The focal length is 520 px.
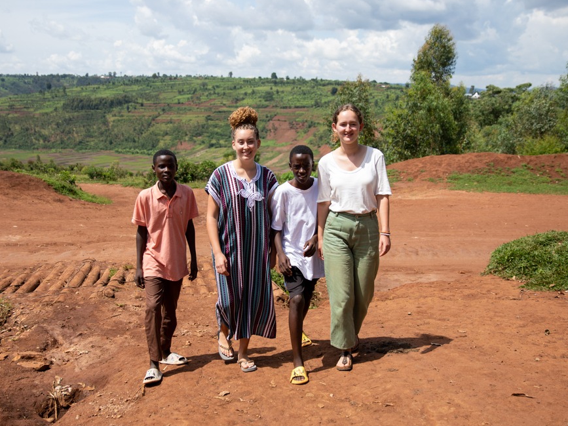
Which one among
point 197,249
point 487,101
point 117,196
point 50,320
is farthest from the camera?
point 487,101

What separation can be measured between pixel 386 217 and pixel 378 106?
69166mm

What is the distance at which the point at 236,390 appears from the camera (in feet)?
11.8

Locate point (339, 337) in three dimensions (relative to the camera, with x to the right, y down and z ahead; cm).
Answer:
(39, 90, 373)

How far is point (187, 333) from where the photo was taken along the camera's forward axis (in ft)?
16.7

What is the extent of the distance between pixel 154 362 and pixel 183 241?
36.0 inches

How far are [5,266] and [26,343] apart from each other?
10.0ft

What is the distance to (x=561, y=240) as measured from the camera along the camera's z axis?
272 inches

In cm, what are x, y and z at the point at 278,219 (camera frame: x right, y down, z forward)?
(-4, 5, 376)

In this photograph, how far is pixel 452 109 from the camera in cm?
2848

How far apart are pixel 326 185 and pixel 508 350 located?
1924 mm

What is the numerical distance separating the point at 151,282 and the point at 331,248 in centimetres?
135

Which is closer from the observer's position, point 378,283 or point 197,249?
point 378,283

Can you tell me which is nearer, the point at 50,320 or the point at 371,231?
the point at 371,231

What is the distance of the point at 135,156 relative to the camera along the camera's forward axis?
2386 inches

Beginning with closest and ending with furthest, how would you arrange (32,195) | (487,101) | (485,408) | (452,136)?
(485,408) < (32,195) < (452,136) < (487,101)

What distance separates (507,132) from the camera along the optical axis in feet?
96.1

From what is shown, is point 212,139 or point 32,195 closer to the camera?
point 32,195

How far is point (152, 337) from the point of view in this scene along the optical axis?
380cm

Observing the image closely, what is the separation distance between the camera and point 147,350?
458 centimetres

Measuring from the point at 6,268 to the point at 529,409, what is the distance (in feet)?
22.7

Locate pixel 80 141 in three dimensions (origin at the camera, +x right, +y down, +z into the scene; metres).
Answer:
(-27.04, -9.53, 69.53)

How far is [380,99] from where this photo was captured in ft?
250
